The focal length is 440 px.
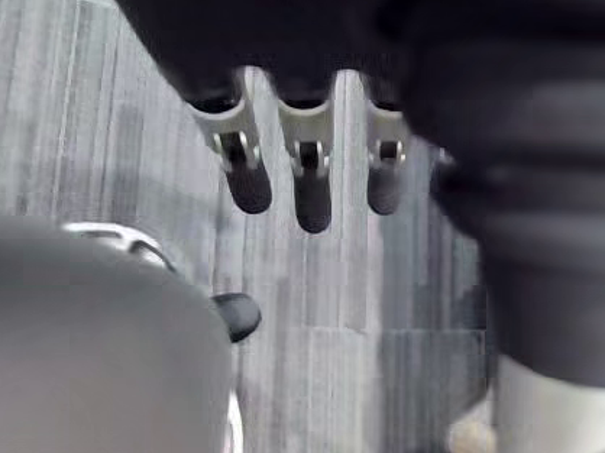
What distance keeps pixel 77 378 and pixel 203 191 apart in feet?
1.818

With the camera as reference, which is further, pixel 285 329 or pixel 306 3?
pixel 285 329

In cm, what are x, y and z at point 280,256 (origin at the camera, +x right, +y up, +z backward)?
(-3.1, -4.5, -63.9)

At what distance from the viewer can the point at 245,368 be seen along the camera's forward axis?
0.600 m

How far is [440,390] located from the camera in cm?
64.4

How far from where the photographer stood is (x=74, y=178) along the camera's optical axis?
607mm

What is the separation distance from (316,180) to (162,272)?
0.070 metres

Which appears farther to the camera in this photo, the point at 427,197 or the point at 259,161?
the point at 427,197

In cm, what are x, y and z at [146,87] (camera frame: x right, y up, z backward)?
(-20.5, 18.4, -65.1)

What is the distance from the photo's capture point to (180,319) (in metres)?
0.131

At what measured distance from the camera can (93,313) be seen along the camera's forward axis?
0.103m

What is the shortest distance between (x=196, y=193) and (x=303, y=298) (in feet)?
0.679

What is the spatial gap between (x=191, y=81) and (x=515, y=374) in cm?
9.2

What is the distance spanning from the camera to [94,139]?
0.623 meters

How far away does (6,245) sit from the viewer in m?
0.093

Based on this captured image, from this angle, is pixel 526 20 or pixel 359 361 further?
pixel 359 361

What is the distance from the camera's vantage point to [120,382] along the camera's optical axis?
104mm

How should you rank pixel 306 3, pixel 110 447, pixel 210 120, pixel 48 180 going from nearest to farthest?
pixel 306 3 → pixel 110 447 → pixel 210 120 → pixel 48 180

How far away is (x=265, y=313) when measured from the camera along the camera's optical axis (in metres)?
0.619

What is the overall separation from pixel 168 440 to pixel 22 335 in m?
0.046

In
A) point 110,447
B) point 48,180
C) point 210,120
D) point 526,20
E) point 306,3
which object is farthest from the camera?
point 48,180

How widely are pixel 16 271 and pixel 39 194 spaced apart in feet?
1.872

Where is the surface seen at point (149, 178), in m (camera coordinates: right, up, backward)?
(-0.199, 0.060, -0.625)
